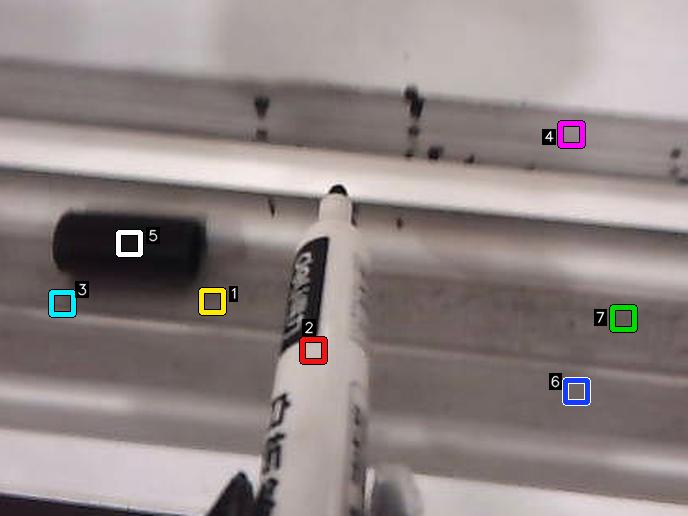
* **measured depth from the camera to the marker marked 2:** 4.6 in
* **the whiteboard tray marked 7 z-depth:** 6.8 in
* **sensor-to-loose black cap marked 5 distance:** 7.0 in
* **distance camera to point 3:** 6.8 in
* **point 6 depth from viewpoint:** 6.2 in
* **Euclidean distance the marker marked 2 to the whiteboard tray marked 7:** 3.5 in
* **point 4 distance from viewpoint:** 6.8 in
